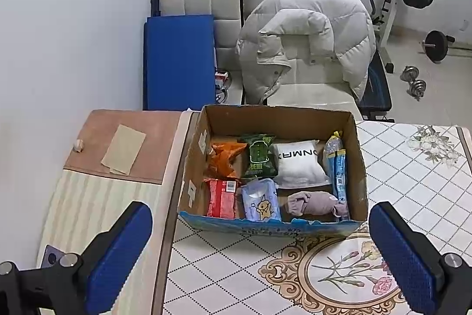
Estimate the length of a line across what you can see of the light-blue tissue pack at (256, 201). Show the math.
True span ≈ 7.3 cm
Edge pixels: (242, 203), (278, 198)
Span in the image = √((278 - 242)² + (203 - 198)²) = 36 px
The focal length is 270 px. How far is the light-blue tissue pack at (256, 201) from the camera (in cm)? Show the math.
Depth = focal length · true span / span in the image = 270 · 7.3 / 36 = 54.8 cm
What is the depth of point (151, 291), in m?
0.424
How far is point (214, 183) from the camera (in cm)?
53.7
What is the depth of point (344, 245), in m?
0.489
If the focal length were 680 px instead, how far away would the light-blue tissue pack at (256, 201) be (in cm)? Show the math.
Depth = focal length · true span / span in the image = 680 · 7.3 / 36 = 137.9 cm
